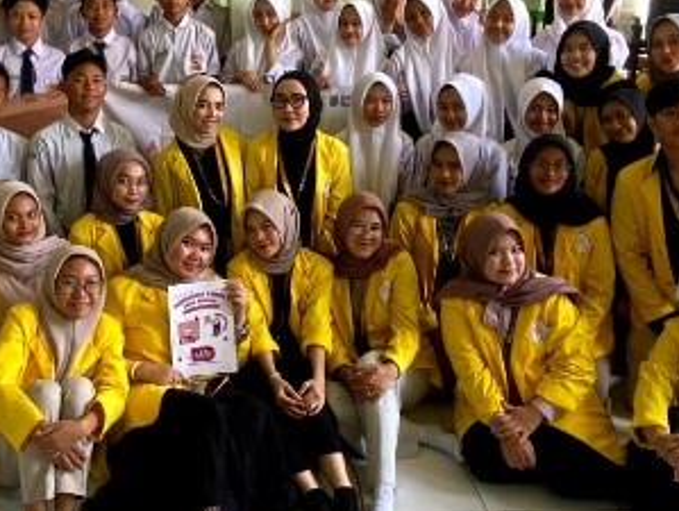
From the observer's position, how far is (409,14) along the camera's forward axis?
3.82 m

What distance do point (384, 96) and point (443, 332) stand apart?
1007mm

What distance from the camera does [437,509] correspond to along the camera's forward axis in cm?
258

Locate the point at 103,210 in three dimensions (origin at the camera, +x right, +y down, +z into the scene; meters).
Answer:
(-0.81, -0.16, 2.73)

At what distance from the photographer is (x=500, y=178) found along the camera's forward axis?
3.12 m

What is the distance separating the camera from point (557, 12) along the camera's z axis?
4.13 m

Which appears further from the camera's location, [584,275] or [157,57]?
[157,57]

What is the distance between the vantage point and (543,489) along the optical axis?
2.71m

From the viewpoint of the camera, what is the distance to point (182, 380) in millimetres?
2507

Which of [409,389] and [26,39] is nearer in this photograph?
[409,389]

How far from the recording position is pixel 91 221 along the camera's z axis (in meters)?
2.71

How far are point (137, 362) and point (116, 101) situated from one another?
1.33m

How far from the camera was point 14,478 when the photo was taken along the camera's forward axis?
8.11 ft

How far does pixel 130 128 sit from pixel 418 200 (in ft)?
4.15

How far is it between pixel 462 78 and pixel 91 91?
1403 mm

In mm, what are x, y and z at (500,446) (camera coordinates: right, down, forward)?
(478, 571, 2637)

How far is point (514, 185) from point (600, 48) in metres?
0.74

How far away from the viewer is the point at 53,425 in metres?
2.21

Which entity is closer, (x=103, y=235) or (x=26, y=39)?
(x=103, y=235)

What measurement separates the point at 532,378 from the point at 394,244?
61 centimetres

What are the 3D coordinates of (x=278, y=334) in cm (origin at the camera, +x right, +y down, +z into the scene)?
(-21, 26, 274)

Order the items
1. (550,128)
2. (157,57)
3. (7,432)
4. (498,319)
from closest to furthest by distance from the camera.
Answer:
(7,432) < (498,319) < (550,128) < (157,57)

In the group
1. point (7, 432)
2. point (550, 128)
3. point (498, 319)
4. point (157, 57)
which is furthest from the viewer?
point (157, 57)
